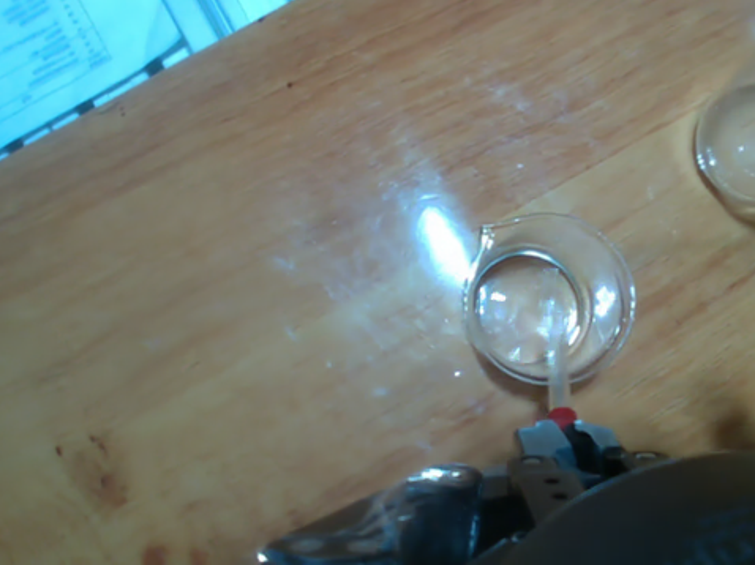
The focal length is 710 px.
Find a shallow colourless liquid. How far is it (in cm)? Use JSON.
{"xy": [515, 291], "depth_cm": 38.0}
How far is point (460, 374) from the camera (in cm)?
38.2
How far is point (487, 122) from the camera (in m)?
0.395
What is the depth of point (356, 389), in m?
0.383
